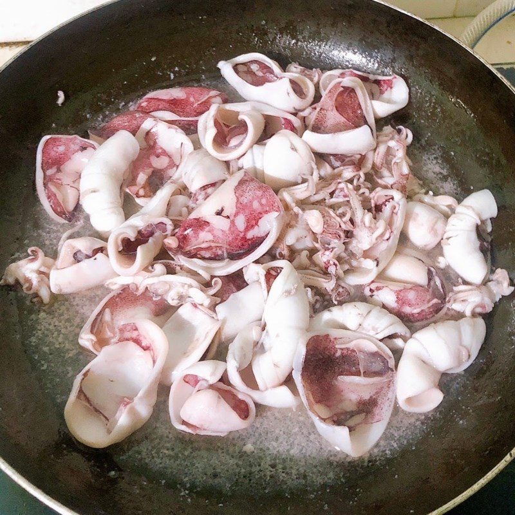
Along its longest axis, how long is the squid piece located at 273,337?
0.069 m
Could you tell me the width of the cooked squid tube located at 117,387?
0.038 m
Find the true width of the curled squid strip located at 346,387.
0.047 m
